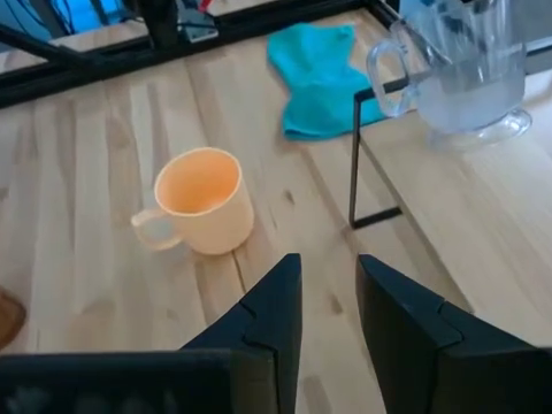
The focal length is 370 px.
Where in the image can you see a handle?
(383, 75)

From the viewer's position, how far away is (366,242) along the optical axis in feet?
1.327

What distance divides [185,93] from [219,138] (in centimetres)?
12.7

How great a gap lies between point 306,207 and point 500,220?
9.30 inches

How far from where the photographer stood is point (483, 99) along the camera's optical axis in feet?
0.698

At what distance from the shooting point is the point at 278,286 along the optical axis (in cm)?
8.1

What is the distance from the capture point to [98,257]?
1.453 ft

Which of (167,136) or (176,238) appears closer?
(176,238)

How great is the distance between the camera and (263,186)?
47.0cm

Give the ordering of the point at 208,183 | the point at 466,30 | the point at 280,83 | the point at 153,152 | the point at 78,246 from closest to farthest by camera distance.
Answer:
1. the point at 466,30
2. the point at 208,183
3. the point at 78,246
4. the point at 153,152
5. the point at 280,83

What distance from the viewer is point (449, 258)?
226 millimetres

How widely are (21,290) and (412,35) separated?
462 millimetres

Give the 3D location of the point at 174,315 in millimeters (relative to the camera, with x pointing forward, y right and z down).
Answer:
(386, -102, 110)

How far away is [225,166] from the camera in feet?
1.293

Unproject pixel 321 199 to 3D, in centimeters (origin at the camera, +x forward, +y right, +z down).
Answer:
(44.7, 5.5, -0.9)

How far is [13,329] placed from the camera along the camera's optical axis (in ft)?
1.297

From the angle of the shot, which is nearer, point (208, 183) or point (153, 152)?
point (208, 183)

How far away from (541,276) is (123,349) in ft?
1.176
